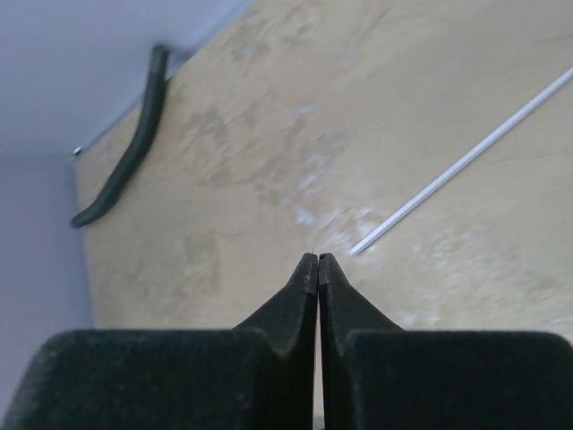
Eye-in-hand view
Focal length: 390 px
From the camera's viewpoint, the closer of point <512, 130> and point <315, 24> is point <512, 130>.
From where the picture was taken, point <508, 255> is about 252 mm away.
Checking point <207, 132> against point <483, 311>, the farther from the camera turns out to be point <207, 132>.
Point <408, 242> appears at a camera distance of 303 mm.
In camera coordinates, point <245, 145> has a depth of 435 mm.
The distance of point <483, 311> from point <315, 24> is about 290 mm.
